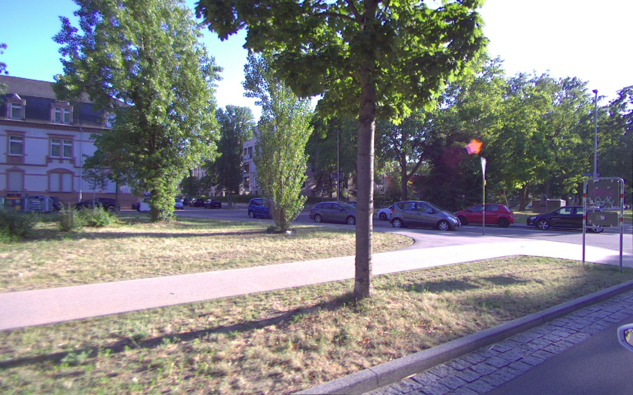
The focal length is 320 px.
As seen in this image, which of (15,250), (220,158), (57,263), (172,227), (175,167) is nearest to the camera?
(57,263)

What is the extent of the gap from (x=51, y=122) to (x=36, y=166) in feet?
16.7

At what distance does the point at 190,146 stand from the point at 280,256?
9269mm

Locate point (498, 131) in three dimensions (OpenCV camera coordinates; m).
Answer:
(19.61, -7.16, 35.49)

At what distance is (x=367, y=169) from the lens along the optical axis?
435 cm

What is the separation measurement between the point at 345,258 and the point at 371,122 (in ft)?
13.9

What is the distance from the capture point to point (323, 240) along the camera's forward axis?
10.3m

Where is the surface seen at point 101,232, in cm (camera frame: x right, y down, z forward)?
(-668, 98, 998)

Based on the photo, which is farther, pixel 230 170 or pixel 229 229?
pixel 230 170

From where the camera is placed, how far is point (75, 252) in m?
7.46

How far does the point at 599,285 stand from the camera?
6128mm

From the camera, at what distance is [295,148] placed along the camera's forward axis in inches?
455

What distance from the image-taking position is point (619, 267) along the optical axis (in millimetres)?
7867

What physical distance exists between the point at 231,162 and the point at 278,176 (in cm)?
4080

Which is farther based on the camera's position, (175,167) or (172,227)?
(175,167)

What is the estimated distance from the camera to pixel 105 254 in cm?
739

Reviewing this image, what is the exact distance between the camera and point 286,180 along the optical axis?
11.7 metres

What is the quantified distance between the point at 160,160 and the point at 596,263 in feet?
51.4

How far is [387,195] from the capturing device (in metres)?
59.3

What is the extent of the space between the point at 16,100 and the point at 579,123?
61.9 m

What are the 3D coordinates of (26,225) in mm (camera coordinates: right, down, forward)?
(-7941, 660, 8812)

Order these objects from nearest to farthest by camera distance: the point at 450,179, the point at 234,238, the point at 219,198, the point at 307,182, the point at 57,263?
the point at 57,263 → the point at 234,238 → the point at 450,179 → the point at 307,182 → the point at 219,198

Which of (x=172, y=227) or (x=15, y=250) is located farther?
(x=172, y=227)
